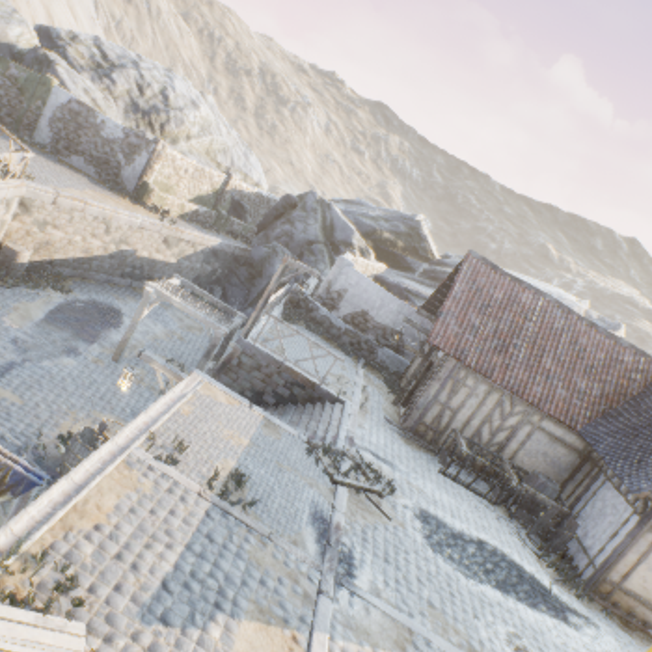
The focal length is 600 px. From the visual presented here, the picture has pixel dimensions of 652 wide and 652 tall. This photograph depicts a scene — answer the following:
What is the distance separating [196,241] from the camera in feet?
98.8

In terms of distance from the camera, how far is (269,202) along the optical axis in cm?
3882

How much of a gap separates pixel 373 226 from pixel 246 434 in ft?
93.9

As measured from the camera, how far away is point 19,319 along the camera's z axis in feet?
62.5

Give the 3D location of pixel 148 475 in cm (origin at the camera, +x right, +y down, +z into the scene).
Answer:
(-302, 253, 972)

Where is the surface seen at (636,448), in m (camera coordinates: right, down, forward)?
(8.29, 3.33, 16.99)

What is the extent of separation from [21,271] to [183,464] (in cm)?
1479

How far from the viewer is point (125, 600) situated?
718 cm

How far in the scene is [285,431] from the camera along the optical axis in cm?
1463

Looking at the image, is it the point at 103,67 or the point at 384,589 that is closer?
the point at 384,589

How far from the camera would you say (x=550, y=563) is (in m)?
16.2

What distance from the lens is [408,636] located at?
32.6 feet

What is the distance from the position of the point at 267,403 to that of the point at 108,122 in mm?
17787

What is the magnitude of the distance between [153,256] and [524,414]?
18.2 meters

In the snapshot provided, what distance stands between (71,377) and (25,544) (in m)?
11.6

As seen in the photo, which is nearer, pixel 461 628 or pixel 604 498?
pixel 461 628

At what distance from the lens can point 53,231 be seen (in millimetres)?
23090

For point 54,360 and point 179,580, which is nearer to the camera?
point 179,580

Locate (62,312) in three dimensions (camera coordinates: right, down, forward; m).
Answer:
(-9.90, -0.50, 21.38)

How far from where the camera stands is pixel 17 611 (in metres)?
6.00

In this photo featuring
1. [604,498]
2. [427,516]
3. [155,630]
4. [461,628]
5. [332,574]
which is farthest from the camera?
[604,498]

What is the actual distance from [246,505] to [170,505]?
1741 millimetres

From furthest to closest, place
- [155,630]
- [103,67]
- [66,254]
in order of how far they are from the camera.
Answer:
1. [103,67]
2. [66,254]
3. [155,630]
